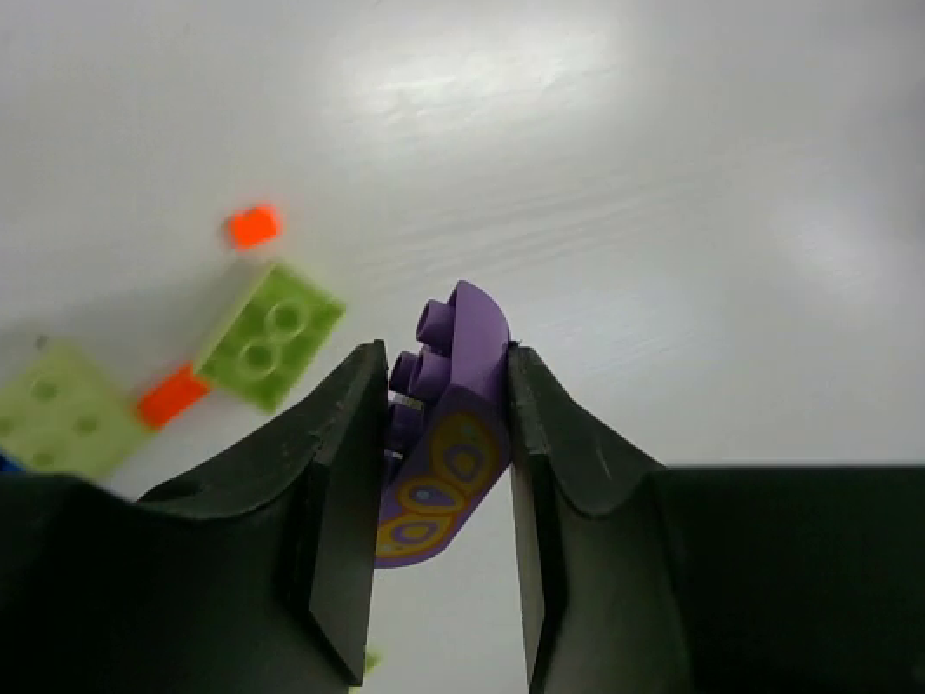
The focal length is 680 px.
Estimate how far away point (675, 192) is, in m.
0.311
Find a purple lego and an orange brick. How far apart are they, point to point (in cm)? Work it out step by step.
Purple lego: pixel (445, 458), depth ~ 12.9 cm
Orange brick: pixel (183, 388), depth ~ 23.8 cm
Gap in the image plane ~ 9.7 cm
Depth gap = 23.8 - 12.9 = 10.9 cm
Distance = sqrt(gap in the image plane**2 + depth gap**2) = sqrt(9.7**2 + 10.9**2) = 14.6 cm
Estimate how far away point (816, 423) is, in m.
0.376
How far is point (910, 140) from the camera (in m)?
0.363
